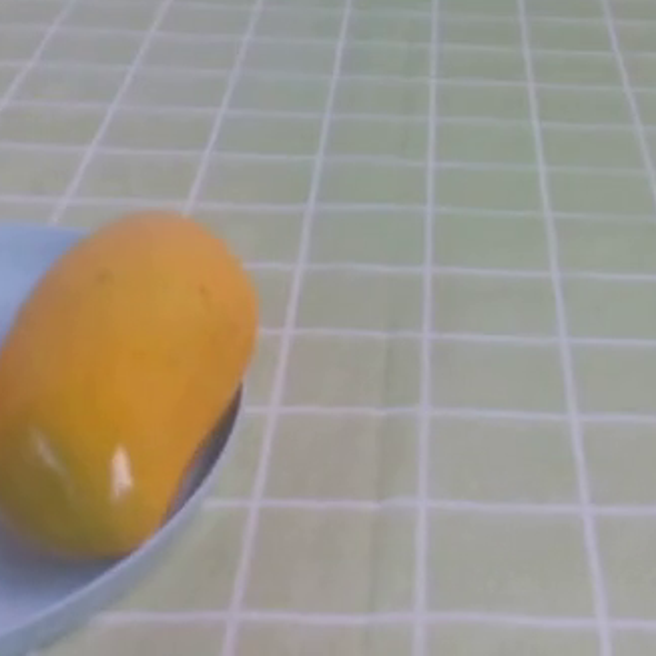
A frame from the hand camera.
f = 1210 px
The photo places the mango at a depth of 32.5 cm.
The estimated length of the mango is 10.5 cm.
The estimated width of the mango is 6.5 cm.
